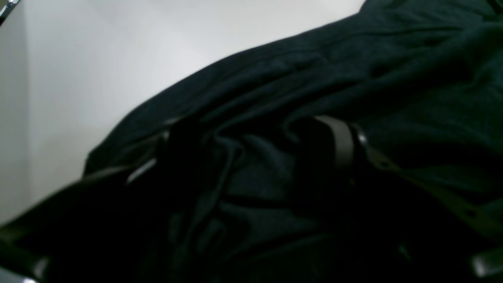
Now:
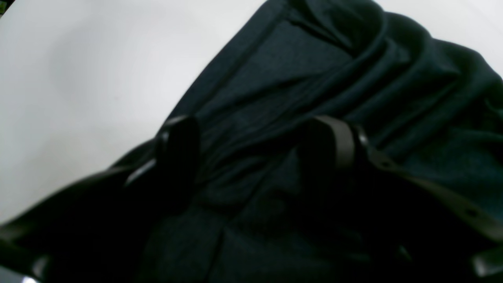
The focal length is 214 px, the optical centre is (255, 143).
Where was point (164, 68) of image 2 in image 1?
out of view
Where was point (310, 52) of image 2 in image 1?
out of view
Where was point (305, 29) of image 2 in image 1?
out of view
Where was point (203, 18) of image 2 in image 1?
out of view
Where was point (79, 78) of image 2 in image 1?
out of view
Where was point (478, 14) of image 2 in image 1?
out of view
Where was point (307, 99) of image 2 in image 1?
moved
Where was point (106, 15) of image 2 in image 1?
out of view
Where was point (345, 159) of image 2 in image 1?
on the gripper
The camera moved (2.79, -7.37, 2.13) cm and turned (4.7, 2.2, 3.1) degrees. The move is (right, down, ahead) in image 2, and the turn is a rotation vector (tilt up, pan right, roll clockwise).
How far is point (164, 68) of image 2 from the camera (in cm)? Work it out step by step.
Match in image 1: out of view, so can't triangulate
Depth by eye ≈ 14.7 cm
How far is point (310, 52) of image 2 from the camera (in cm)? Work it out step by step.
Match in image 1: out of view, so can't triangulate
Depth by eye ≈ 13.9 cm
